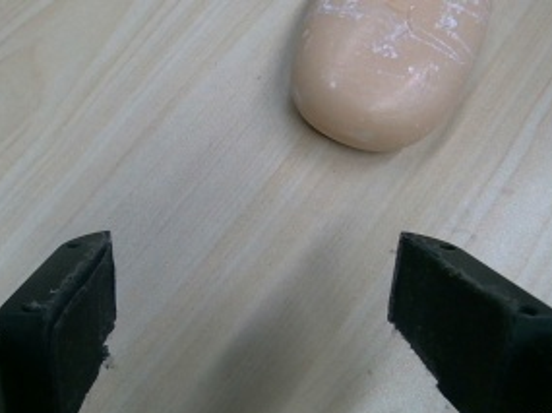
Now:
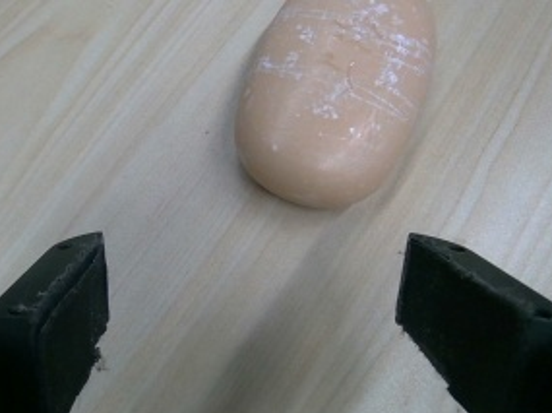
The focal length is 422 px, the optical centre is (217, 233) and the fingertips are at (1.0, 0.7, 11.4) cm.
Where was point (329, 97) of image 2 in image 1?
[389, 37]
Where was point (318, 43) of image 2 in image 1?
out of view
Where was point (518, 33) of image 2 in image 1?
out of view
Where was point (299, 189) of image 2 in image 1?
[354, 126]
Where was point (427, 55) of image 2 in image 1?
[485, 3]
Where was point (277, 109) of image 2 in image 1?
[337, 47]
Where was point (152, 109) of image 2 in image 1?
[205, 53]
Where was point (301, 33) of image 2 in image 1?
out of view
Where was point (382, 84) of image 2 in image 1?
[441, 27]
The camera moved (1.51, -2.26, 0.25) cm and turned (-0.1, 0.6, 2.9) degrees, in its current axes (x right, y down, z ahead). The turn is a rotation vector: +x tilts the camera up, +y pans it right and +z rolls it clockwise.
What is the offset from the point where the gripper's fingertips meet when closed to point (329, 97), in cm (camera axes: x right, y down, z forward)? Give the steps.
In image 1: (389, 37)
Lens distortion: small
Corrected for the turn = (389, 37) rotated by (0.1, -0.6, -2.9) degrees = (374, 29)
Parallax in y = 29 - 97 = -68 px
Pixels from centre = 29 - 233 = -204 px
Depth = (focal length * move down - pixels from centre * move ahead) / parallax = (422 * (-2.26) - (-204) * 0.25) / (-68) = (-953.72 - (-51)) / (-68) = -902.72 / (-68) = 13.3 cm
Right of the camera = (x - centre x) * depth / focal length = (329 - 217) * 13.3 / 422 = 3.5 cm
Down from the camera = (y - centre y) * depth / focal length = (97 - 233) * 13.3 / 422 = -4.3 cm
From the fingertips = (right, down, depth) - fingertips = (3.5, -4.3, 13.3) - (1.0, 0.7, 11.4) = (2.5, -5.0, 1.9) cm
Between the fingers? no
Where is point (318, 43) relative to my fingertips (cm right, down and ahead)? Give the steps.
In image 1: out of view, so can't triangulate
Estimated depth: about 13.5 cm
Right of the camera = (x - centre x) * depth / focal length = (318 - 217) * 13.5 / 422 = 3.2 cm
Down from the camera = (y - centre y) * depth / focal length = (43 - 233) * 13.5 / 422 = -6.1 cm
From the fingertips = (right, down, depth) - fingertips = (3.2, -6.1, 13.5) - (1.0, 0.7, 11.4) = (2.2, -6.8, 2.1) cm
Between the fingers? no
